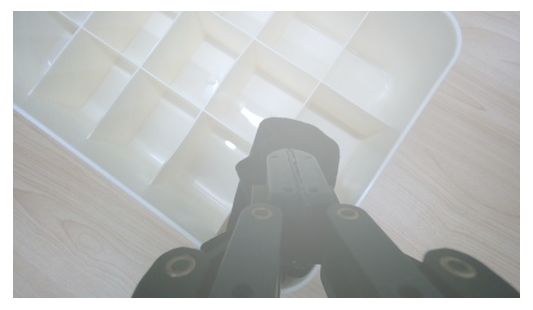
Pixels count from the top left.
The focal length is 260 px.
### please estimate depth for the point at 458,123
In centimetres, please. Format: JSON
{"answer_cm": 22.2}

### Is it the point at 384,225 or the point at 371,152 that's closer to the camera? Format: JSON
{"answer": "point at 371,152"}

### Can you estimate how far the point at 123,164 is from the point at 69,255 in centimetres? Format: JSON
{"answer_cm": 11.4}

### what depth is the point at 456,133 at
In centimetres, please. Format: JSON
{"answer_cm": 22.1}

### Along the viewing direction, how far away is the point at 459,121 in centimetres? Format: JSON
{"answer_cm": 22.2}

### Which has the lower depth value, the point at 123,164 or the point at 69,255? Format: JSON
{"answer": "point at 123,164"}

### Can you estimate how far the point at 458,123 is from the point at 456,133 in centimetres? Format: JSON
{"answer_cm": 0.9}

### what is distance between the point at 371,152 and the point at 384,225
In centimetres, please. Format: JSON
{"answer_cm": 7.1}

